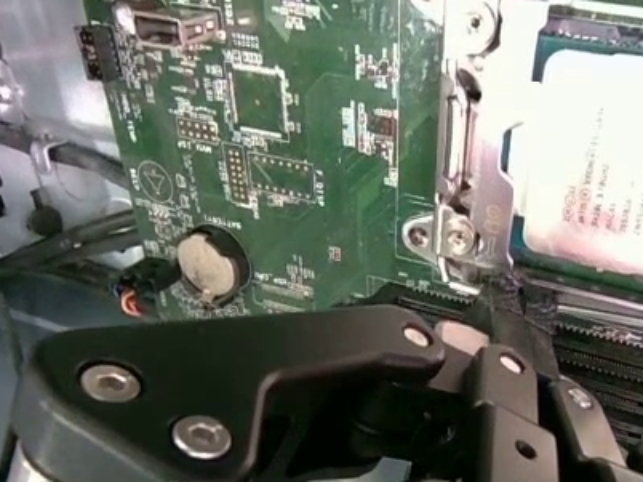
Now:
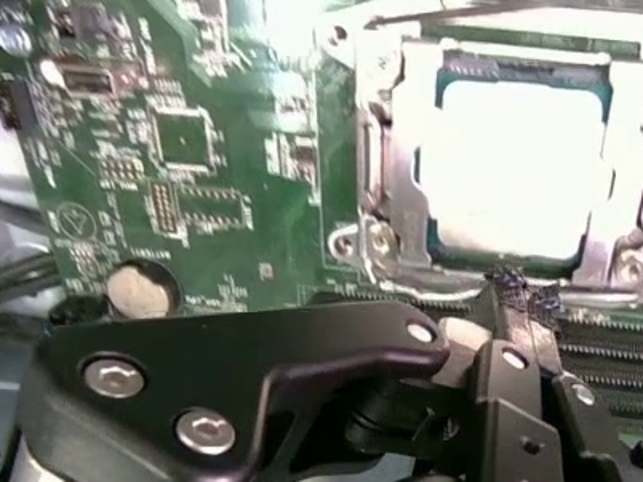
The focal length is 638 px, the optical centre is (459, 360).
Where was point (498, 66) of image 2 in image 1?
[619, 32]
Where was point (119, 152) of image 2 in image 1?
[195, 111]
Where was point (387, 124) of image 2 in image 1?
[476, 97]
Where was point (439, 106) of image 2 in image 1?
[537, 80]
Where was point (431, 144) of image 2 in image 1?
[524, 126]
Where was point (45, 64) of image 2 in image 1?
[121, 10]
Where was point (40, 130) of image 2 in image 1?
[124, 82]
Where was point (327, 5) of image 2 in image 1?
out of view
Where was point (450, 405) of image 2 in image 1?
moved
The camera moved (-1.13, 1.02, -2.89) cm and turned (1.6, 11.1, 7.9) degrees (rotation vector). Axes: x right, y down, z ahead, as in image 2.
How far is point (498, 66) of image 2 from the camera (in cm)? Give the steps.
Same point in image 1: (619, 32)
Lens distortion: small
Without the rotation = (619, 32) rotated by (-1.6, -11.1, -7.9) degrees = (448, 51)
Shift in x = 448 - 498 = -50 px
Pixels from centre = 448 - 459 = -11 px
Depth = (focal length * move right - pixels from centre * move ahead) / shift = (638 * (-1.13) - (-11) * (-2.89)) / (-50) = (-720.94 - 31.79) / (-50) = -752.73 / (-50) = 15.1 cm
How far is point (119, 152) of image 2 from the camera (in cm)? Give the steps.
Same point in image 1: (195, 111)
Lens distortion: small
Without the rotation = (195, 111) rotated by (-1.6, -11.1, -7.9) degrees = (4, 156)
Shift in x = 4 - 119 = -115 px
Pixels from centre = 4 - 459 = -455 px
Depth = (focal length * move right - pixels from centre * move ahead) / shift = (638 * (-1.13) - (-455) * (-2.89)) / (-115) = (-720.94 - 1314.95) / (-115) = -2035.89 / (-115) = 17.7 cm
